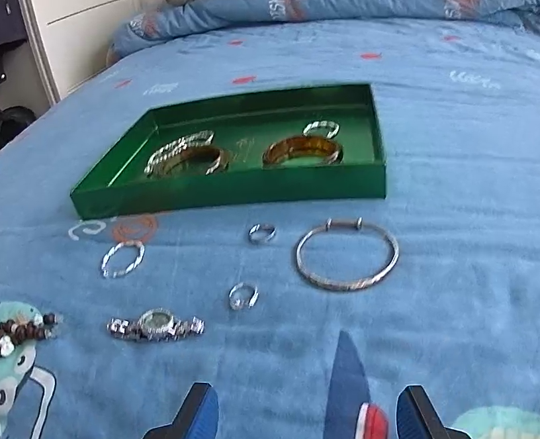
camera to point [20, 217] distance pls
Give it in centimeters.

44.2 centimeters.

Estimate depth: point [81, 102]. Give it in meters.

0.875 meters.

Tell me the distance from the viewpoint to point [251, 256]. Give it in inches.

11.6 inches.

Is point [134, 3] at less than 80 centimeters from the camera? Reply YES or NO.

NO.

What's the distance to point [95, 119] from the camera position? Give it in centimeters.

70.1 centimeters.

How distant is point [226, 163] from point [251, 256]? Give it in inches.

5.9 inches.

